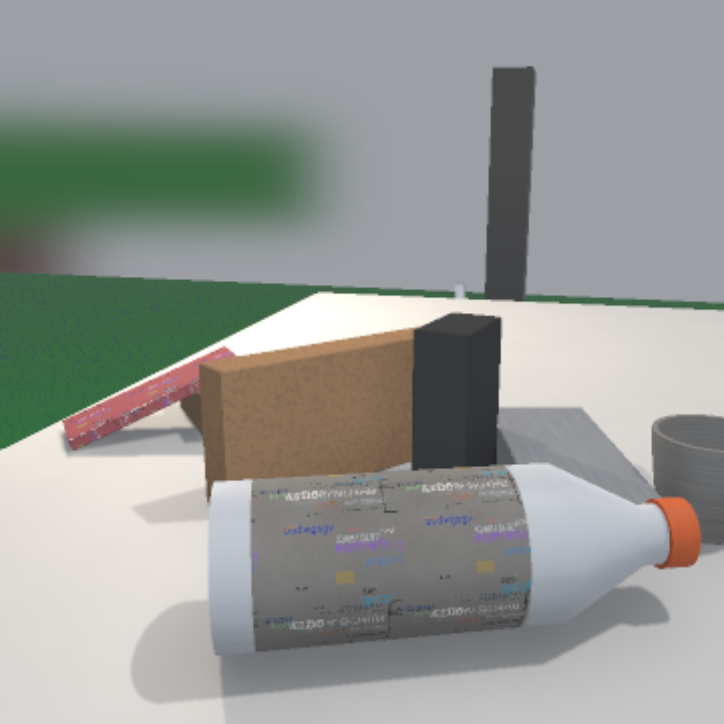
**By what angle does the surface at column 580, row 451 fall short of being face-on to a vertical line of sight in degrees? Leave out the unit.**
0

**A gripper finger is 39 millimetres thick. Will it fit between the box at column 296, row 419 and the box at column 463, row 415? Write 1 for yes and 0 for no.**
0

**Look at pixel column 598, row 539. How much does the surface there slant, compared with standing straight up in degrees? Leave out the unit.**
24

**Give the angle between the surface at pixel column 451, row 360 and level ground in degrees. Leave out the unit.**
90

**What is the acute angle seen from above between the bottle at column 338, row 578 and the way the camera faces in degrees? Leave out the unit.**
84

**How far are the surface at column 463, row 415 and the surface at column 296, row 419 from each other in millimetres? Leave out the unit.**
96

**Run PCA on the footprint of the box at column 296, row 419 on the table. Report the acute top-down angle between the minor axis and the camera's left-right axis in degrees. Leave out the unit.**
53

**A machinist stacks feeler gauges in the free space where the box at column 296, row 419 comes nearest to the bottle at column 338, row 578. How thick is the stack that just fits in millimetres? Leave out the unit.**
80

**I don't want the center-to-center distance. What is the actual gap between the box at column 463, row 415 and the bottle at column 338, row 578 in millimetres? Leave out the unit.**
68

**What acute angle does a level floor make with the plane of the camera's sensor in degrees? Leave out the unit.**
76

